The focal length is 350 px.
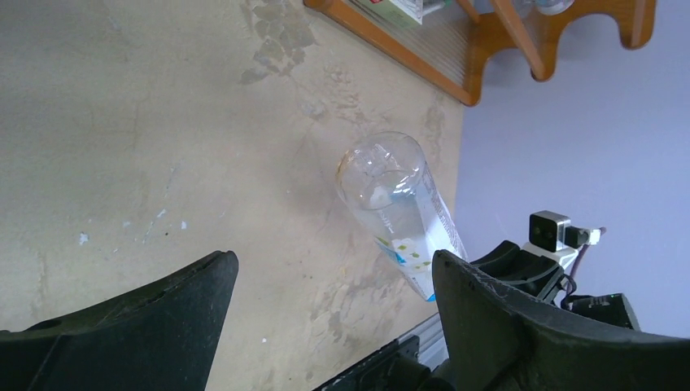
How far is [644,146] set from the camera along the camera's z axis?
24.10 inches

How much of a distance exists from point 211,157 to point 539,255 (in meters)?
0.384

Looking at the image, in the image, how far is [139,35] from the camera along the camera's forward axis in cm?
25.5

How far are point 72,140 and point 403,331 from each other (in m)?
0.587

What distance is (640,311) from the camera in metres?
0.622

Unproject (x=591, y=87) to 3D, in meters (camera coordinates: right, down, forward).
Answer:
(0.456, -0.211, 0.656)

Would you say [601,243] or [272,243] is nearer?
[272,243]

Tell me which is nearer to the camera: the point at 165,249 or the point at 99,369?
the point at 99,369

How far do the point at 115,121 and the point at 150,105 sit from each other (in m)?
0.028

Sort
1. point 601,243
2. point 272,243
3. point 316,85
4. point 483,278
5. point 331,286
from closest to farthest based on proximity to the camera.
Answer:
point 483,278, point 272,243, point 316,85, point 331,286, point 601,243

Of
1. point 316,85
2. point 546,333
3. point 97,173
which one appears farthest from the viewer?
point 316,85

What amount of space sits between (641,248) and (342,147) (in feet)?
1.895

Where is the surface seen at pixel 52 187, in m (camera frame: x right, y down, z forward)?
(-0.193, -0.007, 0.225)

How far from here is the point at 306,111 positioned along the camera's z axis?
1.302 ft

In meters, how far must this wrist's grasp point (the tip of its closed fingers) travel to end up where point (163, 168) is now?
0.199

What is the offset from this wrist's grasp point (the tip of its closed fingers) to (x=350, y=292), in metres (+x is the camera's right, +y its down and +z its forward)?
(0.008, 0.109, 0.355)

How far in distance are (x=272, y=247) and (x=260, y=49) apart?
0.201 metres

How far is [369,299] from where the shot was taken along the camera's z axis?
546 millimetres

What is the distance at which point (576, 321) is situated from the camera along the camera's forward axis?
0.077 meters

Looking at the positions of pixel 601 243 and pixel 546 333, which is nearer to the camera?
pixel 546 333

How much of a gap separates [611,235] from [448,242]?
0.555 meters

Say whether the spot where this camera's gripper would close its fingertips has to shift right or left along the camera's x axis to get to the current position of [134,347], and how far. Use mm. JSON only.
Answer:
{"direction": "left", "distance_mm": 41}

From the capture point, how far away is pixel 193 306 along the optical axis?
10.7cm

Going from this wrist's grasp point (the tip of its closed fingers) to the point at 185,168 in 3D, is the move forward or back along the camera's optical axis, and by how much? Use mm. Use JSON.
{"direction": "forward", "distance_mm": 145}

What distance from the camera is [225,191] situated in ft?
1.070

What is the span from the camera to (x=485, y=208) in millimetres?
781

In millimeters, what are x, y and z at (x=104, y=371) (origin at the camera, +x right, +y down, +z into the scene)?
(-49, 34, 69)
